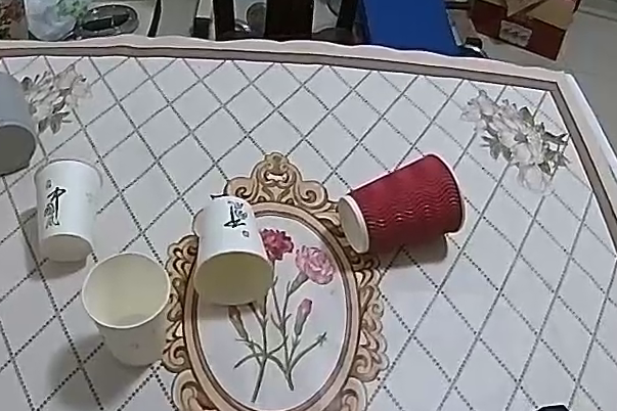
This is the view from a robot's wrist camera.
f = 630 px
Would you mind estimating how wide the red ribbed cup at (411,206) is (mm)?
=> 76 mm
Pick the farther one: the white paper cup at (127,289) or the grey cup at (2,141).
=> the grey cup
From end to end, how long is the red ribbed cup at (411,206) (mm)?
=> 125 mm
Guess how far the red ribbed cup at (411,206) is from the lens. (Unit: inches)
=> 24.0 in
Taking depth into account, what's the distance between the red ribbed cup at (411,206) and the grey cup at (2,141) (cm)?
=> 45.1 cm
